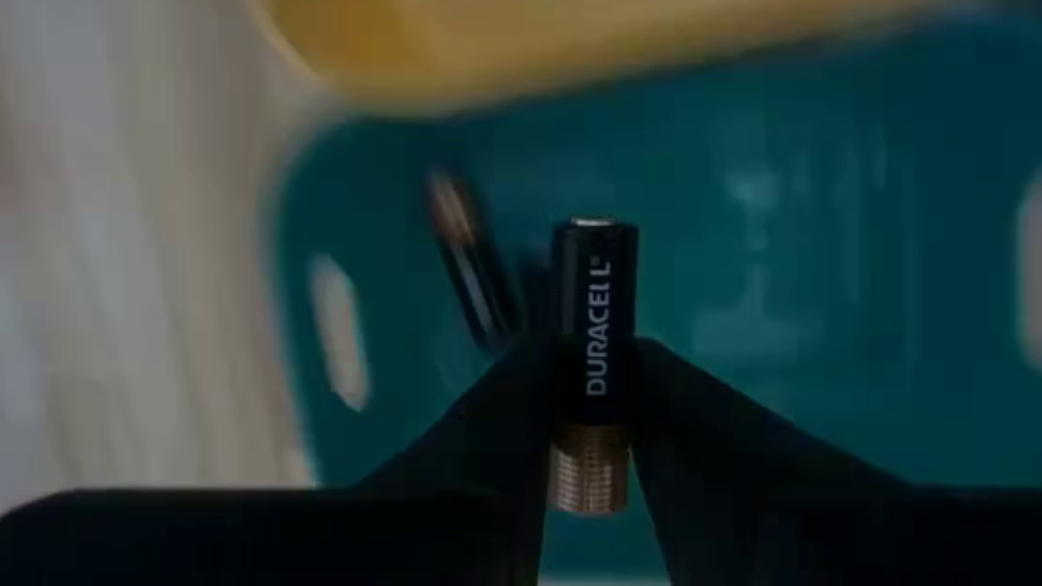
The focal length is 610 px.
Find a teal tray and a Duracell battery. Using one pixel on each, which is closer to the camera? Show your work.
Teal tray: at (816, 172), depth ≈ 15.2 cm
Duracell battery: at (592, 267), depth ≈ 9.5 cm
Comparison: 9.5 < 15.2
Closer to the camera: Duracell battery
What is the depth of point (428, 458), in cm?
6.3
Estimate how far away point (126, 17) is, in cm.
18.6
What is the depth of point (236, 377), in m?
0.20
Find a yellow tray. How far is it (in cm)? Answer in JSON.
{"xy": [447, 10], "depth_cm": 15.9}
